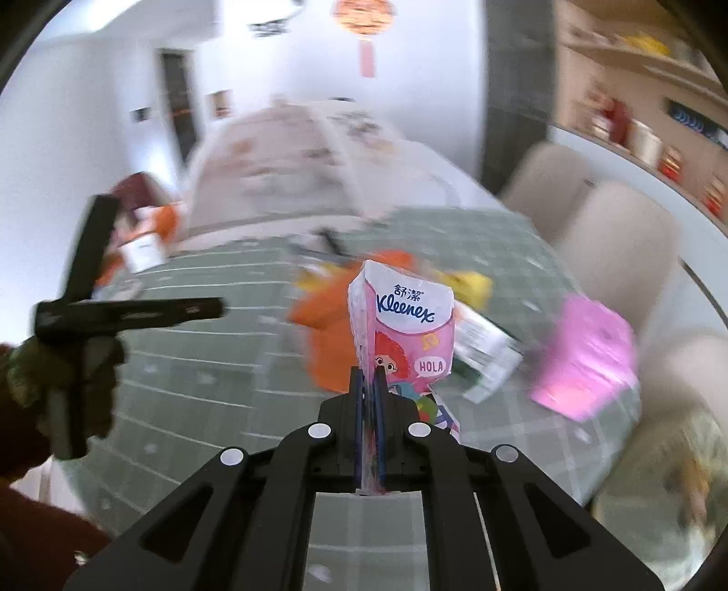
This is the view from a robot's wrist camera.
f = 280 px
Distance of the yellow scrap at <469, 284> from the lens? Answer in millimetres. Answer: 307
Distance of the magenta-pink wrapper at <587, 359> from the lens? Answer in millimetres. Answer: 163
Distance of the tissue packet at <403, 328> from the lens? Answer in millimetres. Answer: 134
